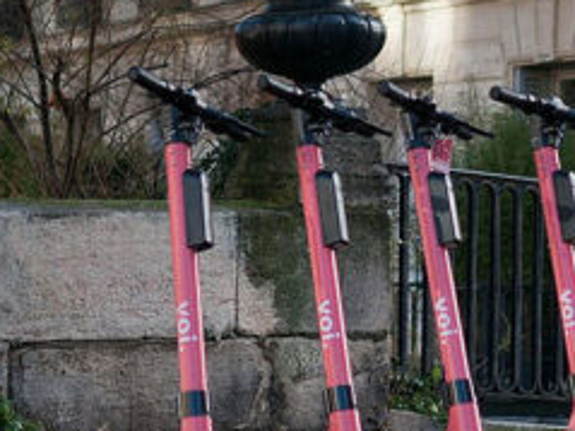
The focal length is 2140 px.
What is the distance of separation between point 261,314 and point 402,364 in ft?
3.38

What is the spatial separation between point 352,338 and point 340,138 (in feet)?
3.31

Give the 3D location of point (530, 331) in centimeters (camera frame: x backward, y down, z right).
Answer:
(-1188, 63, 132)

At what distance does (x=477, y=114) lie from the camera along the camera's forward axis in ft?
56.8

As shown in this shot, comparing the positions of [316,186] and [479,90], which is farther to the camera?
[479,90]

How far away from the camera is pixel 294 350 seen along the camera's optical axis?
33.8ft

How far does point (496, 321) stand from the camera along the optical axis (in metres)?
11.5

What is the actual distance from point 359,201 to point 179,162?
4.62 m

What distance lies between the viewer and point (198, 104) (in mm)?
6092

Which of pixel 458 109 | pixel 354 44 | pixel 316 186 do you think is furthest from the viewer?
pixel 458 109

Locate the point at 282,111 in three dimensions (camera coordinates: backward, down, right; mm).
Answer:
(-10760, -517, -25)

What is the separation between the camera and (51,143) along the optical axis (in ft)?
38.9

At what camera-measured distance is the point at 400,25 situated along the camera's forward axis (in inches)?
912

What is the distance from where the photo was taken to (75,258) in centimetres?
975

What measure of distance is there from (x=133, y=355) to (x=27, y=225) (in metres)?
0.80

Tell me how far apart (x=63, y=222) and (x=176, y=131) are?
370 cm

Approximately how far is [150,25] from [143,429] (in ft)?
11.6

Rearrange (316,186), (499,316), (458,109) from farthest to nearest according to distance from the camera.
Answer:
(458,109) → (499,316) → (316,186)

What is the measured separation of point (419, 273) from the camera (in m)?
11.1

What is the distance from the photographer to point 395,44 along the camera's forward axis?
23.2 m

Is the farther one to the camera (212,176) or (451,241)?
(212,176)

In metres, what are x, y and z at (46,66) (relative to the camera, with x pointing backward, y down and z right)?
(-13.31, -0.93, -1.50)
